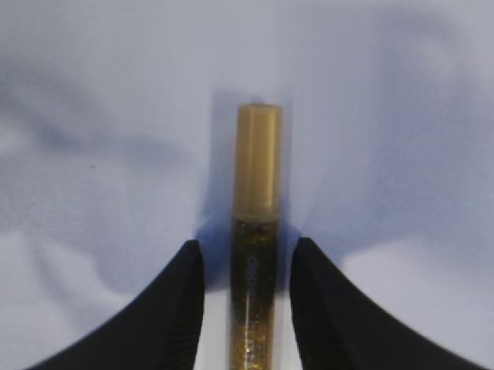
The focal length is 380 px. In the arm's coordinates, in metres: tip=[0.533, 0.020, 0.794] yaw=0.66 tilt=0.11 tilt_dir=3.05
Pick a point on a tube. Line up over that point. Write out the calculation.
Tube: pixel (255, 232)
Spot straight below the gripper: (245, 249)
Gap right in the picture ≈ 0.004 m
Gap up in the picture ≈ 0.012 m
Picture right, in the arm's axes = (cos(yaw), sin(yaw)) = (cos(0.66), sin(0.66)) = (0.790, 0.613)
Picture up, in the arm's axes = (-sin(yaw), cos(yaw)) = (-0.613, 0.790)
Move = gap right × picture right + gap up × picture up = 0.004 × (0.790, 0.613) + 0.012 × (-0.613, 0.790) = (-0.004, 0.012) m
New position = tip + move = (0.533, 0.020) + (-0.004, 0.012) = (0.529, 0.032) m
Distance to move = √((-0.004)² + 0.012²) = 0.013 m
Lined up already (within 0.02 m)? 0.013 < 0.02, so yes
